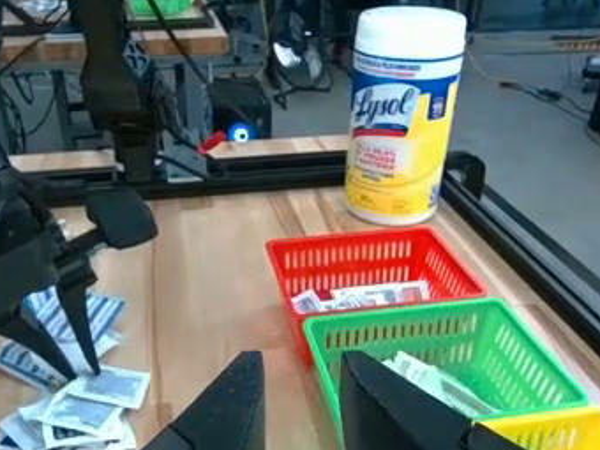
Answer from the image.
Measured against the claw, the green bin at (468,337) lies right.
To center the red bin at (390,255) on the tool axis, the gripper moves 107 mm to the right and 103 mm down.
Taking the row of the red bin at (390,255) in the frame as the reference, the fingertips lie below it.
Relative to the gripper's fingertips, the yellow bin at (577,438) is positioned 177 mm to the right, 148 mm down and 188 mm forward.
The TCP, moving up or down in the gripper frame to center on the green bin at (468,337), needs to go 135 mm down.
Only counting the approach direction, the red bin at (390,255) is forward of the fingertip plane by 404 mm.
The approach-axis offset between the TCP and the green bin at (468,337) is 297 mm.
